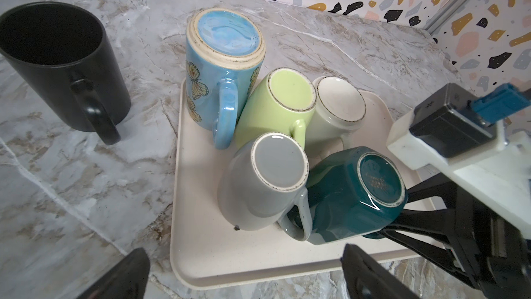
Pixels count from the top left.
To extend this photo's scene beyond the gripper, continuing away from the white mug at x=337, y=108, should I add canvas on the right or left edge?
Left
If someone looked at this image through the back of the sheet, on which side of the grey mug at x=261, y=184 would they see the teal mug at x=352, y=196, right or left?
Left
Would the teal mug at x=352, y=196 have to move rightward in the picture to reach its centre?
No
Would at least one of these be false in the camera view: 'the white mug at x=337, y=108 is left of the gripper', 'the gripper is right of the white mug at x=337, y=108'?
Yes
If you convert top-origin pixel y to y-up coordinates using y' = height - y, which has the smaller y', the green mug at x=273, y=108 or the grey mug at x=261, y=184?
The grey mug
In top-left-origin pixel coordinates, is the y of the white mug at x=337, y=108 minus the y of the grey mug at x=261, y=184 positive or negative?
Negative
